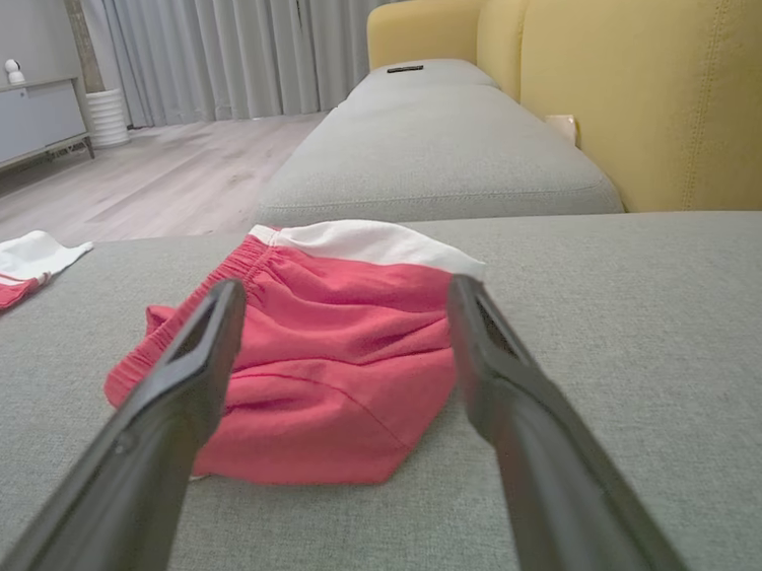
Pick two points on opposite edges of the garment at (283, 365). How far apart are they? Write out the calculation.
True size ≈ 13.7 cm
Edge pixels: (254, 481), (320, 223)
Apparent size = √((320 - 254)² + (481 - 223)²) = 266 px
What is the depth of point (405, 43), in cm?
288.2
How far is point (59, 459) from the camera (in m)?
0.26
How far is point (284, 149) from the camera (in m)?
2.79
